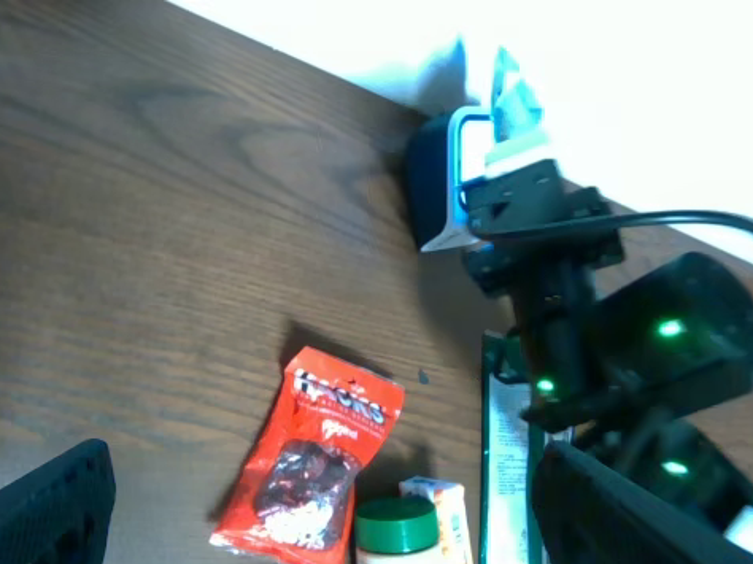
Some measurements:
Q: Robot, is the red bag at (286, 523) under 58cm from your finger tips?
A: Yep
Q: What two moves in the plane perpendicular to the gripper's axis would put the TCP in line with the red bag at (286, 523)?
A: 2.4cm left; 24.3cm down
